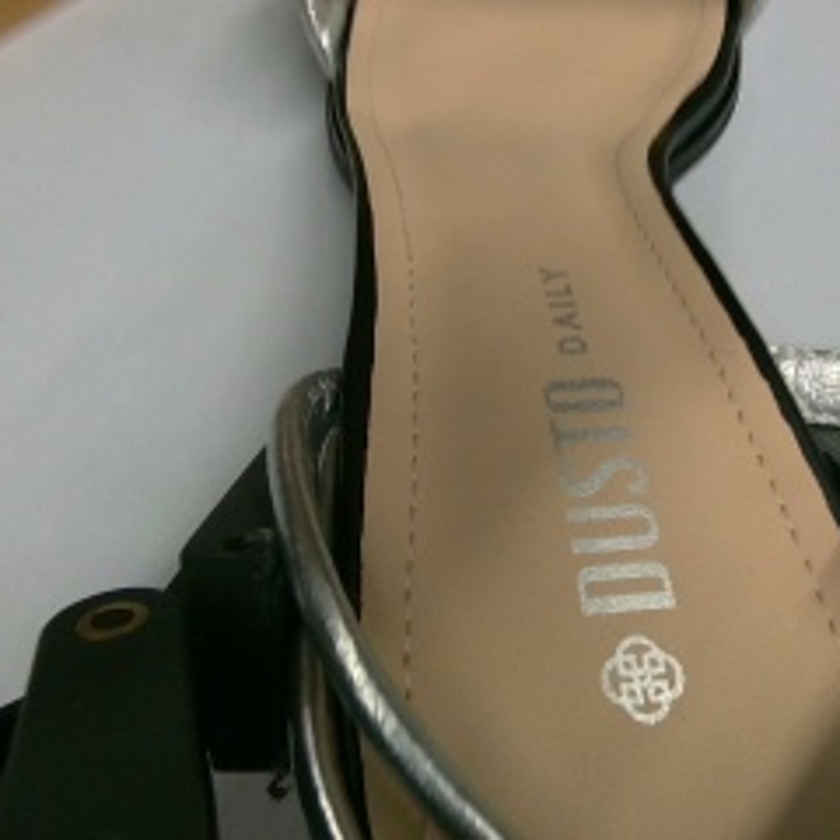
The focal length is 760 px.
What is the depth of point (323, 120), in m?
0.165
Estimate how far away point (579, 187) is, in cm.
12.7
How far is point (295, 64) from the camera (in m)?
0.171
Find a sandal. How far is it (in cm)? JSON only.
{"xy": [621, 621], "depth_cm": 7.4}
